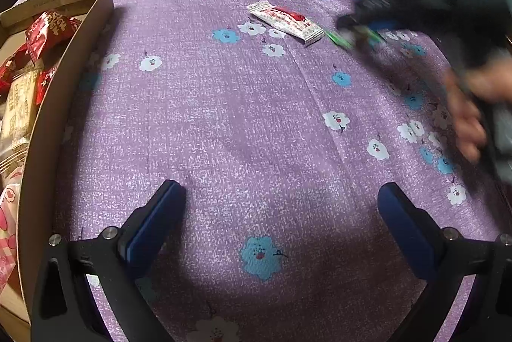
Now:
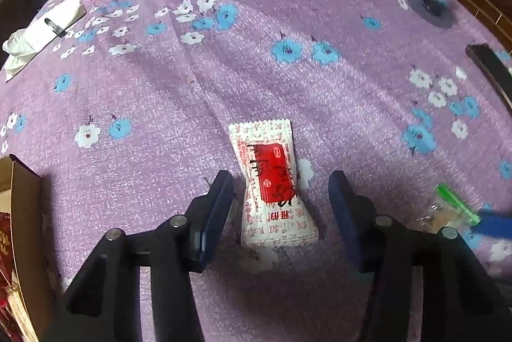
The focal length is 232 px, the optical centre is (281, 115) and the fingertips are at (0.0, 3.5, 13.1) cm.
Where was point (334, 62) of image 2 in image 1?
out of view
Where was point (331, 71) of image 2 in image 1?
[325, 2]
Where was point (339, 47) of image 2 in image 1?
out of view
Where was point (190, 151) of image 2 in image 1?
[241, 6]
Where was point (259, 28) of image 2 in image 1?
out of view
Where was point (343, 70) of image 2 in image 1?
[332, 3]
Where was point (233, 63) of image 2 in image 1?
out of view
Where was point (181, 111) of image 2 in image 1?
out of view
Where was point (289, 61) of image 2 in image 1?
out of view
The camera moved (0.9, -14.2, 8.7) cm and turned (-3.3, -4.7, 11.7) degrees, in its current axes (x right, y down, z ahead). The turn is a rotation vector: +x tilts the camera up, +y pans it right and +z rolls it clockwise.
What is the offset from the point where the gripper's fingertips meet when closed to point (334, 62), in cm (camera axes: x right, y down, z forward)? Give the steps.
Same point in image 1: out of view, so can't triangulate
Depth ≈ 16.5 cm
Right of the camera ≈ 3.9 cm
Down from the camera ≈ -3.9 cm
From the fingertips = (right, down, depth) - fingertips = (3.9, -3.9, 16.5) - (0.0, 3.5, 13.1) = (3.9, -7.4, 3.4) cm
Between the fingers? no
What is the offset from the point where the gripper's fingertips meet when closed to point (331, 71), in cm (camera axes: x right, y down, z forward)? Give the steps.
Same point in image 1: (325, 2)
Lens distortion: too large to triangulate
Depth ≈ 16.5 cm
Right of the camera ≈ 3.6 cm
Down from the camera ≈ -3.3 cm
From the fingertips = (right, down, depth) - fingertips = (3.6, -3.3, 16.5) - (0.0, 3.5, 13.1) = (3.6, -6.8, 3.4) cm
Between the fingers? no
